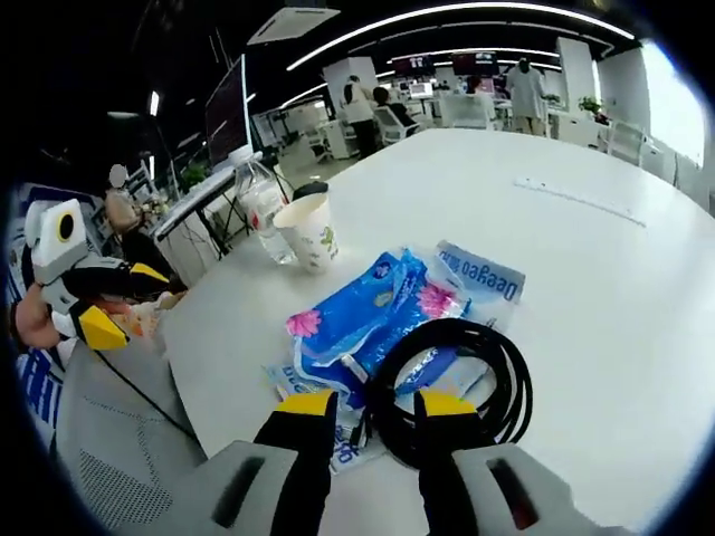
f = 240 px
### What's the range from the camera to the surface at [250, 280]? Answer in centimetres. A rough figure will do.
33

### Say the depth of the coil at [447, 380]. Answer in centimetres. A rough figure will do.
15

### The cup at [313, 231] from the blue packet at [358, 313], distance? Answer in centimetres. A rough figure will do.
11

